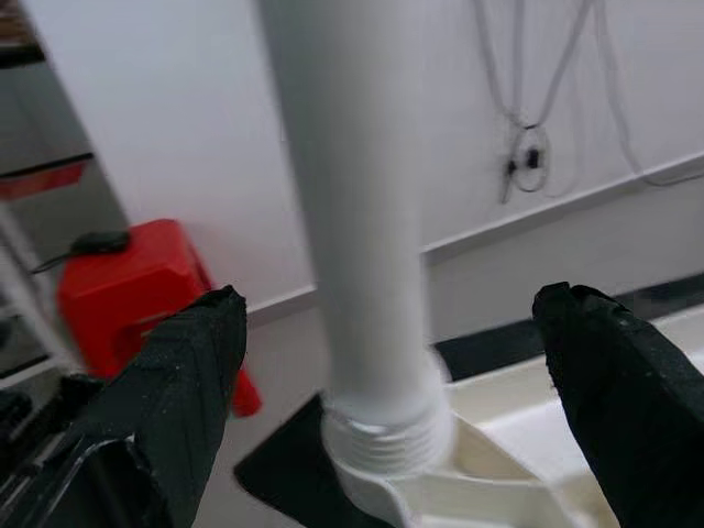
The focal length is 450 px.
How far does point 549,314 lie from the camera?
0.304 ft

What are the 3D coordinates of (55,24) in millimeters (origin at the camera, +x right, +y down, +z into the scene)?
(-605, -471, 880)

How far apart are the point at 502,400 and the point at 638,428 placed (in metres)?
0.144

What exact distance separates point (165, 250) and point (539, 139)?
1.140 meters

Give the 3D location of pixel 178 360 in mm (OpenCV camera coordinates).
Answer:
(-28, 16, 69)

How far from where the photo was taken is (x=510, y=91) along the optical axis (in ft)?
4.165

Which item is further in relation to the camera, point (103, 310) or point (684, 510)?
point (103, 310)

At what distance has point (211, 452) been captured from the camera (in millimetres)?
82

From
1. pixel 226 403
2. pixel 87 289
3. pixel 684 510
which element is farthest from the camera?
pixel 87 289

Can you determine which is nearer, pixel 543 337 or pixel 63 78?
pixel 543 337

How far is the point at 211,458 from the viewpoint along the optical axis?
83 mm

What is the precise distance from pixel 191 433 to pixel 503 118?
4.570 feet

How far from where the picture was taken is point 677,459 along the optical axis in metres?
0.062

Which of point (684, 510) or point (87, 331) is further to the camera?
point (87, 331)

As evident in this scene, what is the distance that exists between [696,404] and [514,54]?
4.440ft

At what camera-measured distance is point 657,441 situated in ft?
0.211

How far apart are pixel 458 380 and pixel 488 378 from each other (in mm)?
26

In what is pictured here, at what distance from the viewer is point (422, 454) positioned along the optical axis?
0.175m

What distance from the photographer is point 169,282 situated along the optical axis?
3.003ft

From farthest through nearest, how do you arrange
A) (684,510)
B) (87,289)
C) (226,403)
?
(87,289), (226,403), (684,510)

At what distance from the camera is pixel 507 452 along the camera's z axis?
6.76 inches

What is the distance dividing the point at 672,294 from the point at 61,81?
112.3 cm

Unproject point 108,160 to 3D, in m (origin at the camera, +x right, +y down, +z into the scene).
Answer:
(-0.579, -0.231, 1.024)
